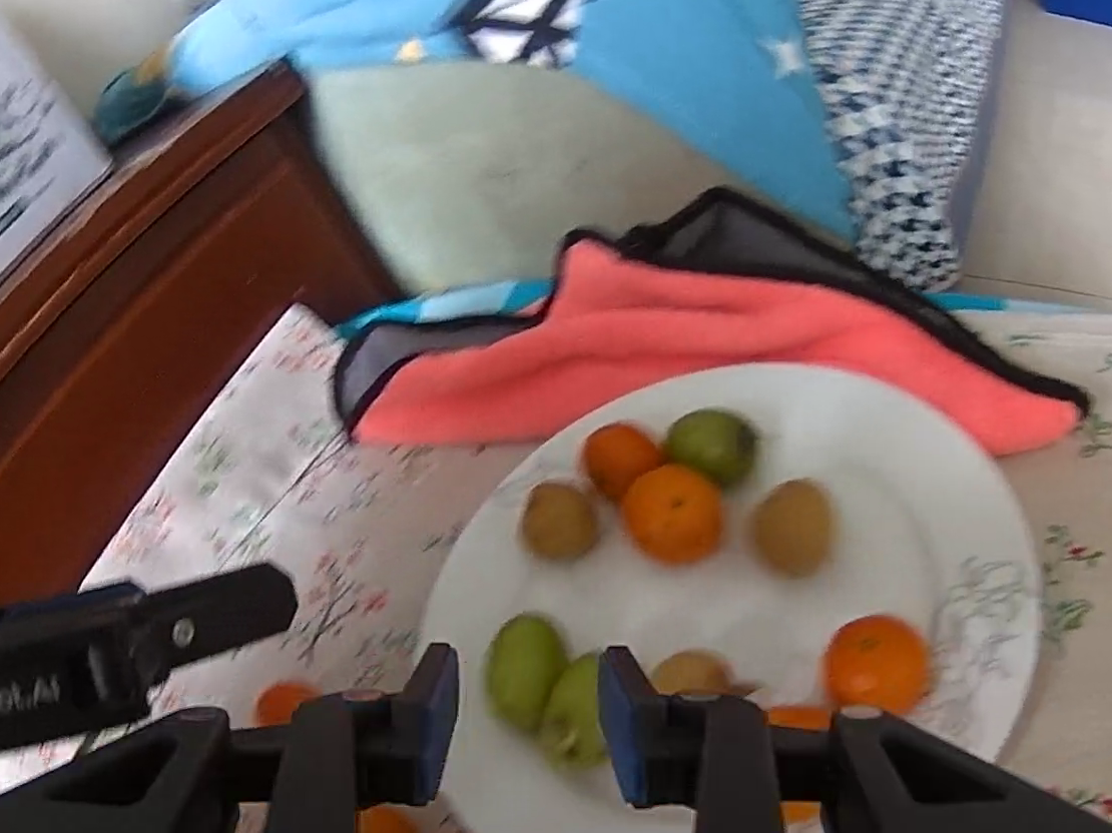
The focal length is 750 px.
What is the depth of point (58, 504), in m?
0.35
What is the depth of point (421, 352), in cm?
34.5
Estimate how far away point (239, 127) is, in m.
0.38
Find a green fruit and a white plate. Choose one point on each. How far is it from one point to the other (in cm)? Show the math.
Green fruit: pixel (577, 716), depth ≈ 20.3 cm
White plate: pixel (983, 536), depth ≈ 19.6 cm
Gap in the image plane ≈ 13.5 cm
Depth gap = 20.3 − 19.6 = 0.7 cm
Distance = √(gap in the image plane² + depth gap²) = √(13.5² + 0.7²) = 13.5 cm
